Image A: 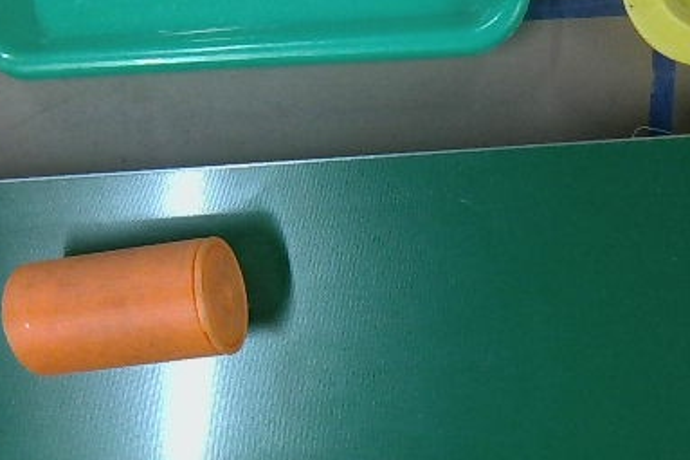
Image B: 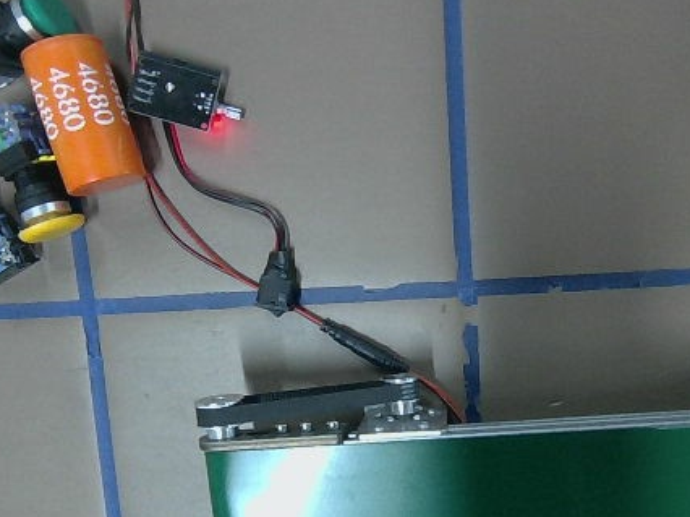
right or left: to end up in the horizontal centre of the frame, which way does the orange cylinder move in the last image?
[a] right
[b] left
a
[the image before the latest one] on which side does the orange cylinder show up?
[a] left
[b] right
a
